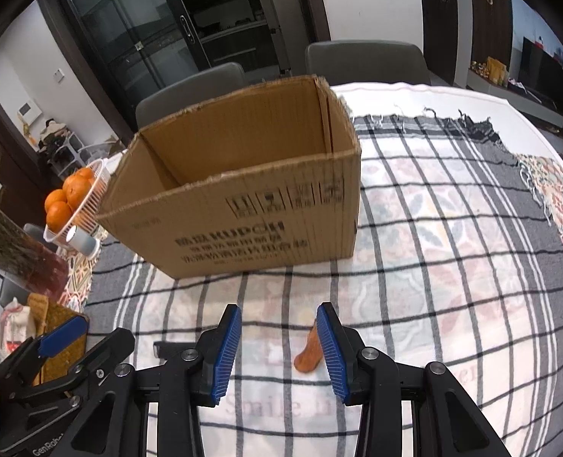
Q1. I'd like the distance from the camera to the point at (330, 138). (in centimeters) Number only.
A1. 24.5

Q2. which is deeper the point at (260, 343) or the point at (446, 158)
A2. point at (446, 158)

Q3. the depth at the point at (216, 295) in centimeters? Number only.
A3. 26.4

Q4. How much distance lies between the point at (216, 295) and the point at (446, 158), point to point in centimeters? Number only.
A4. 40.8

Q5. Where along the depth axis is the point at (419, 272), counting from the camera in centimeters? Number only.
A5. 22.4

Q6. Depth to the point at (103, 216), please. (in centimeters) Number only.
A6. 16.4

